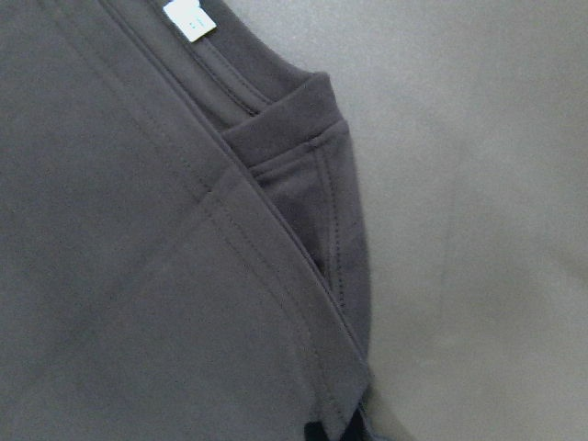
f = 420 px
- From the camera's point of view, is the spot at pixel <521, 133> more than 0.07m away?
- Yes.
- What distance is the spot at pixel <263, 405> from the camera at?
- 0.16m.
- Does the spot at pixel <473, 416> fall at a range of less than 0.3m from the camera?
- Yes.
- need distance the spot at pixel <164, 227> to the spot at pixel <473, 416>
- 0.13m.
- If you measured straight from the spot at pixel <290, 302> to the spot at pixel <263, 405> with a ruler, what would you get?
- 0.04m.
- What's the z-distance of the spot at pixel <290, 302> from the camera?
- 0.16m.
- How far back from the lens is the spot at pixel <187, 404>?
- 0.16m.
